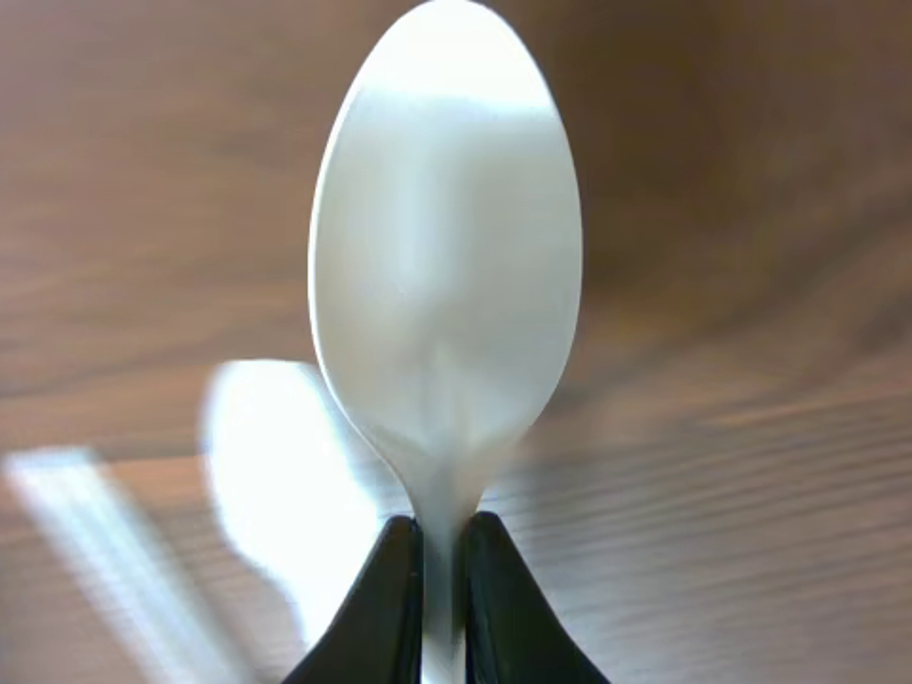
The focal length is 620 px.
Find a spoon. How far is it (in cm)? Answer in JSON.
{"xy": [447, 200], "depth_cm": 8.2}
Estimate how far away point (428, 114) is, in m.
0.082
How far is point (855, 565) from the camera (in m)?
0.148
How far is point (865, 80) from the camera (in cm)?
14.1
